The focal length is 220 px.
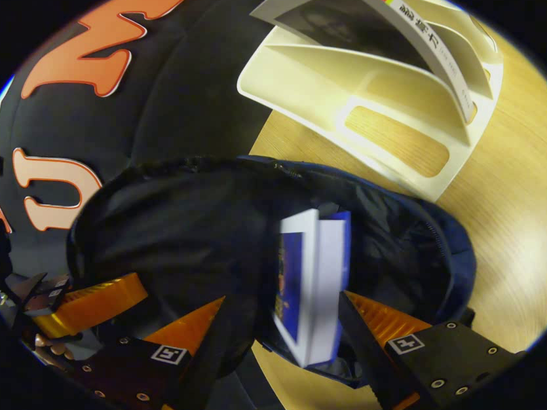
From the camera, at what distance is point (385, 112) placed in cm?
24.1

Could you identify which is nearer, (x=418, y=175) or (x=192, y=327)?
(x=192, y=327)

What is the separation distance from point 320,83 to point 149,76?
313 mm

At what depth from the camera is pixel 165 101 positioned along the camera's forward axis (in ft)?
1.091

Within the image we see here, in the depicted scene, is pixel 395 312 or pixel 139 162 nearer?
pixel 395 312

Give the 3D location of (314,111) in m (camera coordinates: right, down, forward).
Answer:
(0.060, -0.158, 0.280)

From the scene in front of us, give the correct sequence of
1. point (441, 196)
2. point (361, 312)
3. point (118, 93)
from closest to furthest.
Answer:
point (361, 312)
point (441, 196)
point (118, 93)

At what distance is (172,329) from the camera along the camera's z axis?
0.084 metres

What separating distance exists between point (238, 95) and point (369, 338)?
50.0 centimetres

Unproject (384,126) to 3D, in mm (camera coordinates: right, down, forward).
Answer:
(152, -124, 244)

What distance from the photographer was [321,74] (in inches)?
9.70

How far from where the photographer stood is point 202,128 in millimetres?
426

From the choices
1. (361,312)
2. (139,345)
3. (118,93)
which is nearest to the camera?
(139,345)

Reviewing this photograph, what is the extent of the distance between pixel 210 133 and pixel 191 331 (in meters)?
0.458

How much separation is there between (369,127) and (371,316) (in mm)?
274

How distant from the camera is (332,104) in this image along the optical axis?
0.938 feet

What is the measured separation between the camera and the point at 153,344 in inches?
2.39

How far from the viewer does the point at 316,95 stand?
0.882 ft

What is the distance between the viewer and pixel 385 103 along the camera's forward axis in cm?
23.9

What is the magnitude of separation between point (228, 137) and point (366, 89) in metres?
0.339

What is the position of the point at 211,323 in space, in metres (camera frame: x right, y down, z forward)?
(-0.035, 0.075, 0.097)

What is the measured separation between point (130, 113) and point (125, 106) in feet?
0.075
